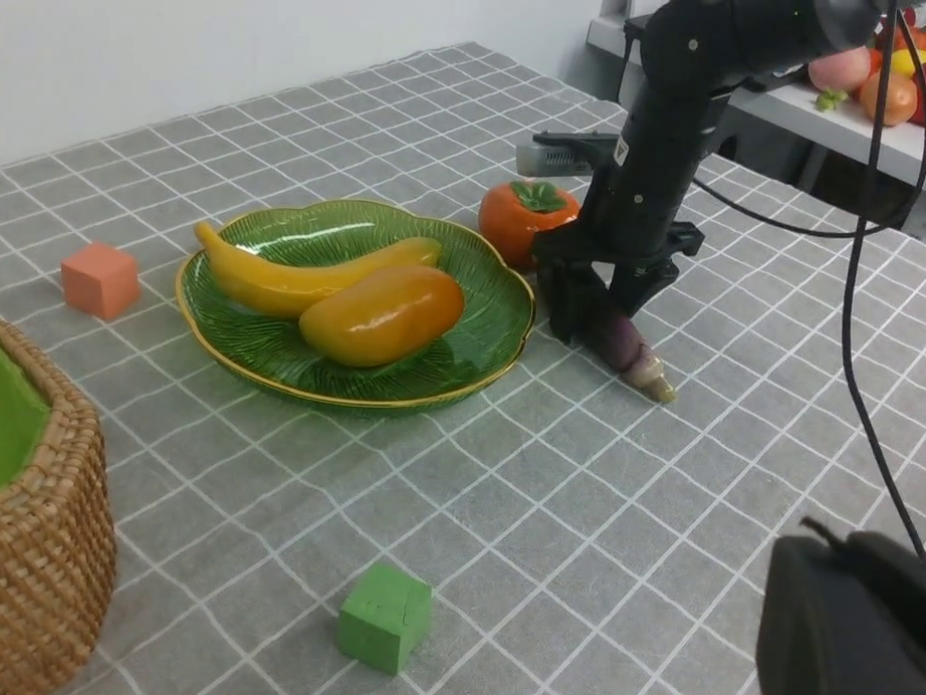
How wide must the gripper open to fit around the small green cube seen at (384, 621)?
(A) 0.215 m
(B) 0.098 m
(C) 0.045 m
(C)
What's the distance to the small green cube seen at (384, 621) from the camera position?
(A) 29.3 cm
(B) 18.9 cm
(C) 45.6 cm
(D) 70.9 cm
(C)
